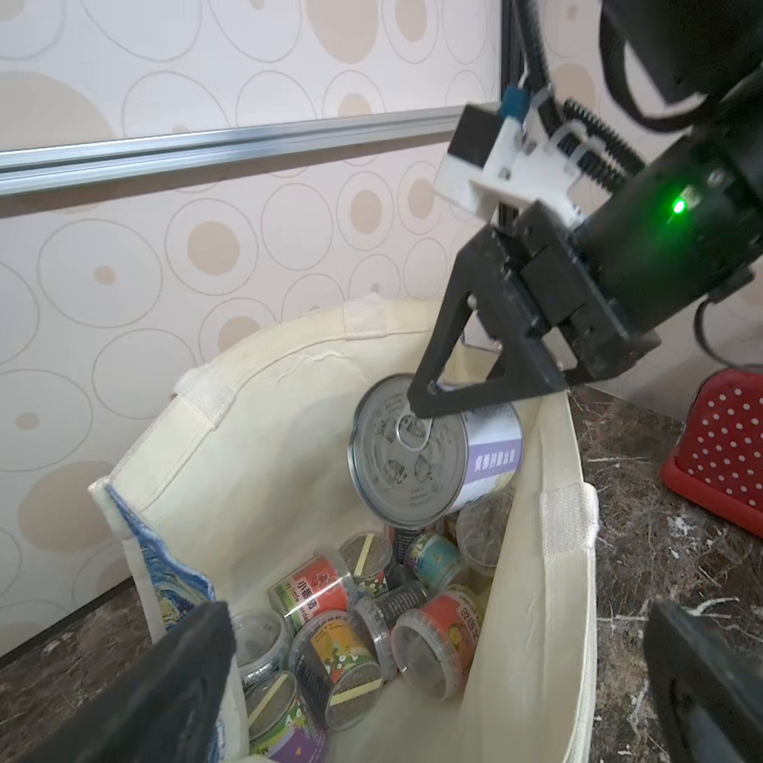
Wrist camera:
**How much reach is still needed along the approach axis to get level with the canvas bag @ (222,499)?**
16.7 cm

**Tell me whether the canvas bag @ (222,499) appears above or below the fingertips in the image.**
above

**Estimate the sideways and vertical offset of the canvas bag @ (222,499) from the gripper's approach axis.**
left: 15.0 cm, then down: 11.4 cm

